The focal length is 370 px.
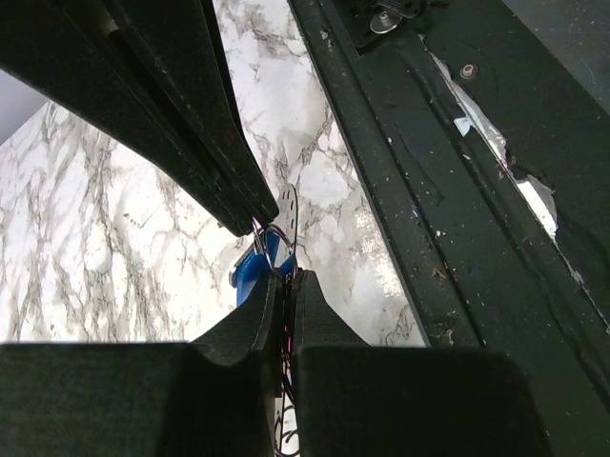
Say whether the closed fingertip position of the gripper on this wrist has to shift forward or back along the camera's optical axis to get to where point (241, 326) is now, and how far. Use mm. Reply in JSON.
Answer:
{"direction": "back", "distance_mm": 60}

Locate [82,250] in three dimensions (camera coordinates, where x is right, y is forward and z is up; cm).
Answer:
(-28.6, 47.0, -2.3)

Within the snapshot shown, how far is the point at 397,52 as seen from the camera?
1.039 feet

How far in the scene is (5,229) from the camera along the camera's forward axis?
0.609 m

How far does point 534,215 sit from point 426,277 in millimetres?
76

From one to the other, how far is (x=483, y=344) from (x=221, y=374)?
0.222 metres

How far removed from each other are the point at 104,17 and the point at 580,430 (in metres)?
0.257

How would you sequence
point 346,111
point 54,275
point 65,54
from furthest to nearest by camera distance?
point 54,275, point 346,111, point 65,54

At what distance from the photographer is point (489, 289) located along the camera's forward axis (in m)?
0.231

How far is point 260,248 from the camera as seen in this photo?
0.139 m

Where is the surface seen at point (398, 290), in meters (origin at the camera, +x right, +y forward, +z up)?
(0.062, 0.256, -0.040)

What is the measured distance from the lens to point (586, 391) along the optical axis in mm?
192

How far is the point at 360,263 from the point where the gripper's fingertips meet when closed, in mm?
135

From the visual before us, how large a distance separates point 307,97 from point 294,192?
99mm

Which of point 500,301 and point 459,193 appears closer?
point 500,301

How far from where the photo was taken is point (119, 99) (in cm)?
7.7

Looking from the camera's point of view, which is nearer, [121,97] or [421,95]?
[121,97]

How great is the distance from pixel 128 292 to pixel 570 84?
428 millimetres

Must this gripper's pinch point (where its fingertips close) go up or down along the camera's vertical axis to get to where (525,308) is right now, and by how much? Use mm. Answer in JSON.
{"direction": "down", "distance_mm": 26}

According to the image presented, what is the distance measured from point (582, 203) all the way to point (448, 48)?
0.157 m

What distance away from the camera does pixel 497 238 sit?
0.237 meters

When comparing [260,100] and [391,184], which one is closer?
[391,184]

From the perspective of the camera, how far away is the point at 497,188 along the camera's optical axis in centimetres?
24.5

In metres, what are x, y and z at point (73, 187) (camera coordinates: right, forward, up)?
(-0.338, 0.533, 0.066)

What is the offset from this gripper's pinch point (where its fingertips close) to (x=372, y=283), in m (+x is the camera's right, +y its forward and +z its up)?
(0.052, 0.118, -0.017)

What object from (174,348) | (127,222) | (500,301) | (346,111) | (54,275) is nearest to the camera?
(174,348)

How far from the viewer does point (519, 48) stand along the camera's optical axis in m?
0.262
